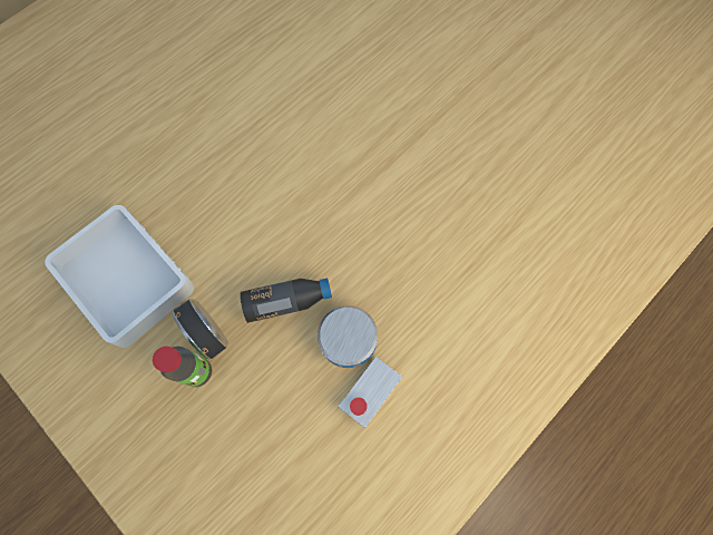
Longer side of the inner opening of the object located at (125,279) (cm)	16
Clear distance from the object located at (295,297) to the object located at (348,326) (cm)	2
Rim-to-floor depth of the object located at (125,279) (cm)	3
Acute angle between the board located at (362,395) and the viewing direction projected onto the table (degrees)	39
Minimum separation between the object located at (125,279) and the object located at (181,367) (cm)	8
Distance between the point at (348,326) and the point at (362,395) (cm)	10
